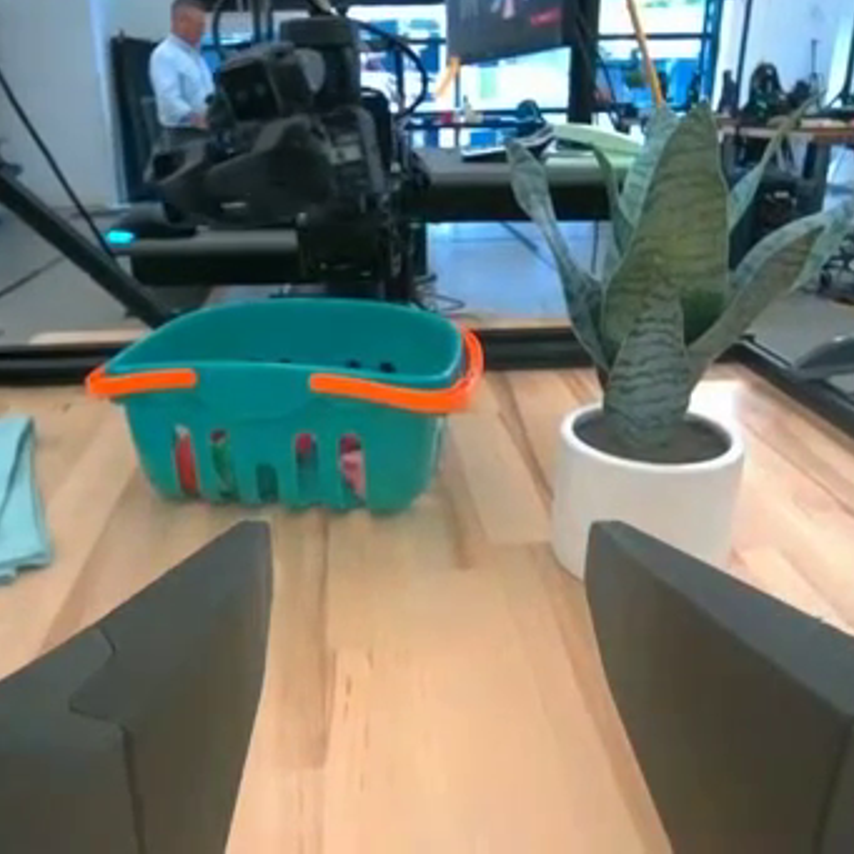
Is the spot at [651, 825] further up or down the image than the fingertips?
The spot at [651, 825] is further down in the image.
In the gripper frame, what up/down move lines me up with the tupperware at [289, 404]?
Move the gripper 11cm down.
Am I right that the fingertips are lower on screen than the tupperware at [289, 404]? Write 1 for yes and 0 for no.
1.
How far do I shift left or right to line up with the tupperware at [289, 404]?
Roughly 6cm left.
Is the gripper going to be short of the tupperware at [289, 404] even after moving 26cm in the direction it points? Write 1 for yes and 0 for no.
1
